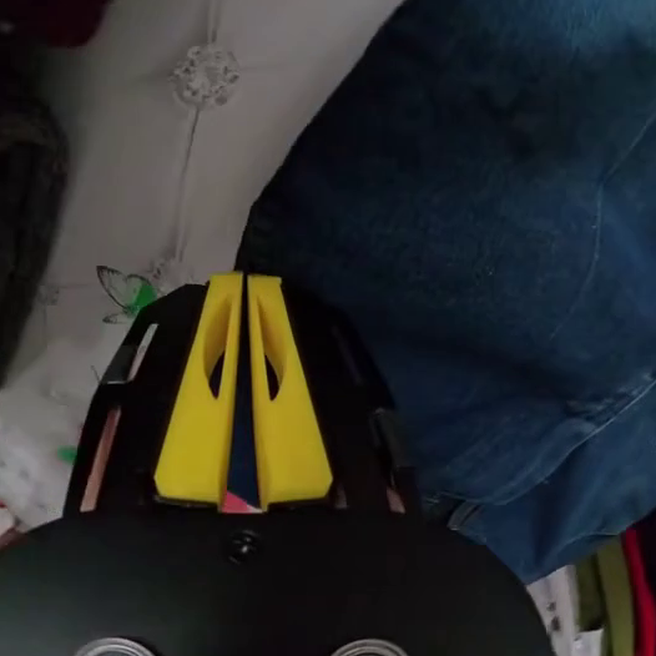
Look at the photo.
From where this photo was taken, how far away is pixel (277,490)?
6.7 centimetres.
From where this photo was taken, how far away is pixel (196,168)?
15.3 centimetres.
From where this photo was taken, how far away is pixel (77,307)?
20.2 centimetres.
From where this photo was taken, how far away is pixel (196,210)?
16.4 centimetres.
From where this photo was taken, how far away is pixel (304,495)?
6.7 centimetres.
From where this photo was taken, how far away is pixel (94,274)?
18.8 centimetres.
